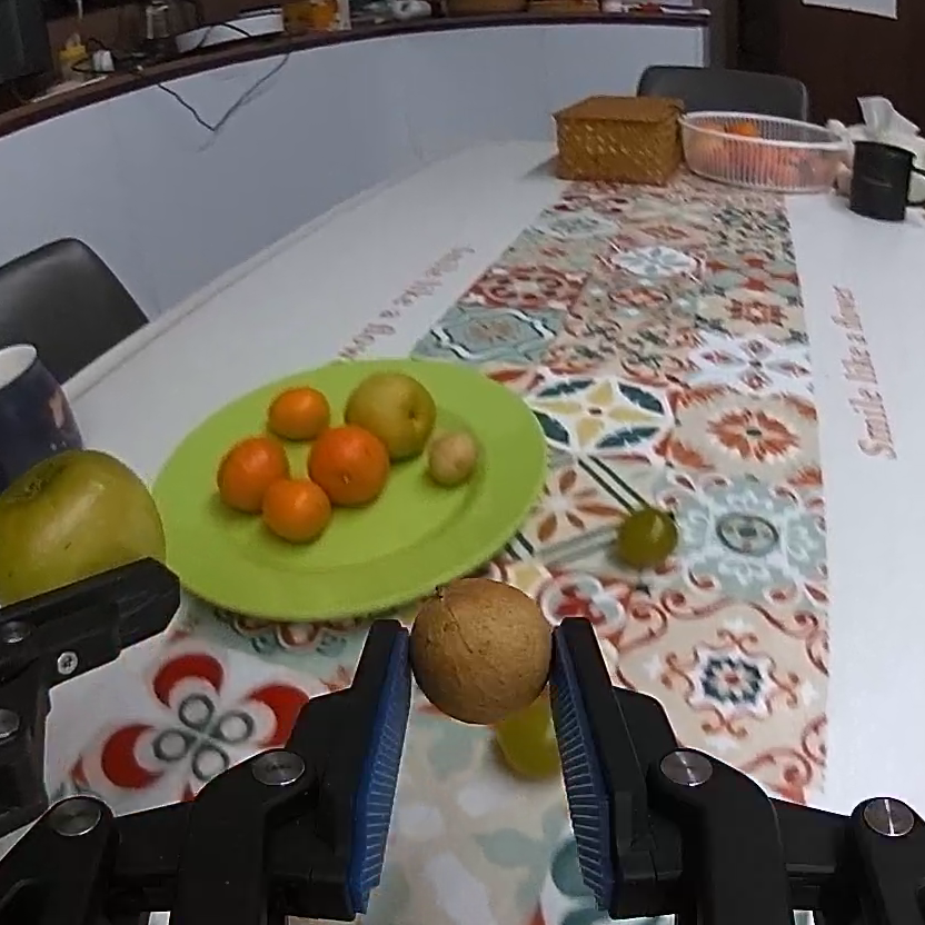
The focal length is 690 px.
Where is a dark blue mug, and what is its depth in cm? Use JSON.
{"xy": [9, 414], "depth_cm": 35.3}
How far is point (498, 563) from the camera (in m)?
0.32
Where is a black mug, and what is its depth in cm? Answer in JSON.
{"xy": [886, 172], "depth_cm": 71.0}
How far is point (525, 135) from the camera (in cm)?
189.9
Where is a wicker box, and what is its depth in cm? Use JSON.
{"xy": [608, 137], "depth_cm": 84.9}
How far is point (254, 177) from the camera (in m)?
1.36
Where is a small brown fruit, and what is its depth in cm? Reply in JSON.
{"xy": [478, 634], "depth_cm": 10.5}
